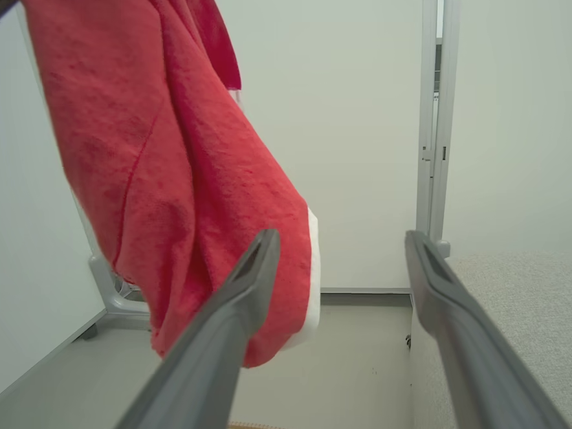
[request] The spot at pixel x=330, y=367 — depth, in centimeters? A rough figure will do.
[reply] 78 centimeters from the camera.
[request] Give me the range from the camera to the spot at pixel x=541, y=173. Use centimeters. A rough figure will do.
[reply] The camera is 72 centimeters from the spot at pixel x=541, y=173.
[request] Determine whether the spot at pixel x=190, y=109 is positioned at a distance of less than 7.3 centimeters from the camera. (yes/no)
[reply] No
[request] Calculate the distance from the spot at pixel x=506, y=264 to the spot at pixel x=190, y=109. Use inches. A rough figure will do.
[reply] Approximately 21 inches.
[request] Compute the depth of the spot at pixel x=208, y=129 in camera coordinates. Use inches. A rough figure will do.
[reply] Roughly 6 inches from the viewpoint.
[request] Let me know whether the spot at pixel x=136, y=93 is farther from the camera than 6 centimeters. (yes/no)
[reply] Yes
